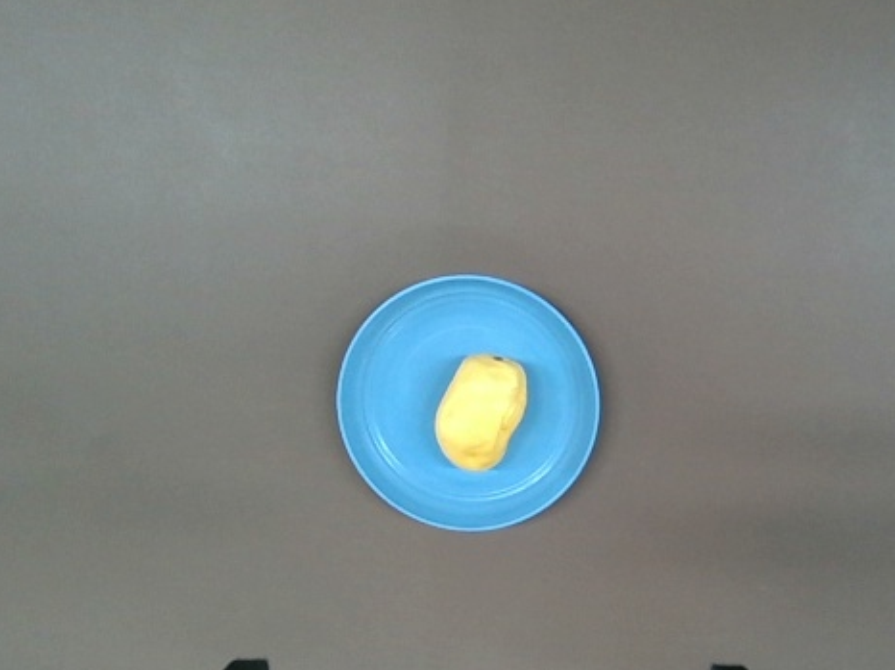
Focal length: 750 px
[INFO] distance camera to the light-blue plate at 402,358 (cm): 57.2
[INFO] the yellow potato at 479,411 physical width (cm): 5.6
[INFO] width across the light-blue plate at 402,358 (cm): 19.7
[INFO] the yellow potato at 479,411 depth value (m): 0.537
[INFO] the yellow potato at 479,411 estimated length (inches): 3.4
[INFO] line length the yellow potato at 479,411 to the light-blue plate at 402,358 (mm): 83
